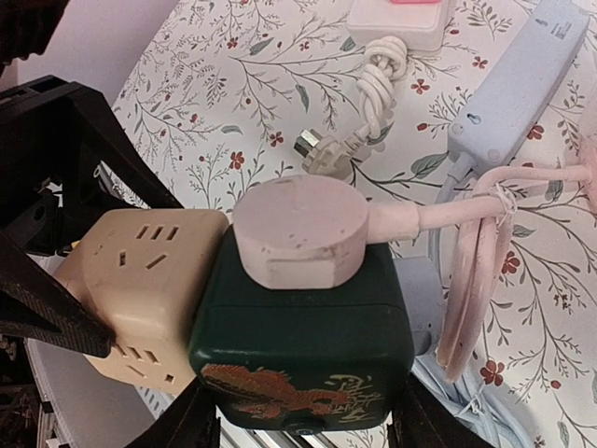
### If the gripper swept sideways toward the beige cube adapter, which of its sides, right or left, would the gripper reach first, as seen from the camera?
right

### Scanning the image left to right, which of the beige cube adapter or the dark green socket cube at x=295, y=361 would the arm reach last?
the dark green socket cube

